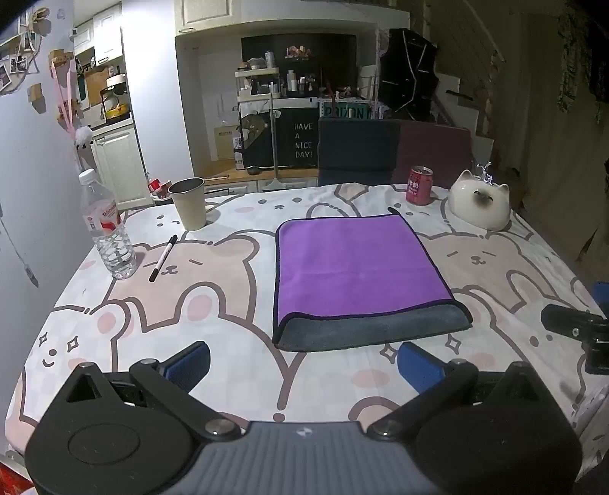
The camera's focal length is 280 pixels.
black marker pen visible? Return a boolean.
True

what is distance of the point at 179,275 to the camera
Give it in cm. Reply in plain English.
In this image, the depth of the point at 179,275 is roughly 49.0 cm.

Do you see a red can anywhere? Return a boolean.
True

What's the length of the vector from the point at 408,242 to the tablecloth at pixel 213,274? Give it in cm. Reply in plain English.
Measured in 3D, the distance from the point at 408,242 to the tablecloth at pixel 213,274 is 38.3 cm.

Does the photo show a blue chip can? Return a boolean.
False

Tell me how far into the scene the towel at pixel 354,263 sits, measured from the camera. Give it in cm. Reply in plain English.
The camera sees the towel at pixel 354,263 at a depth of 49.9 cm.

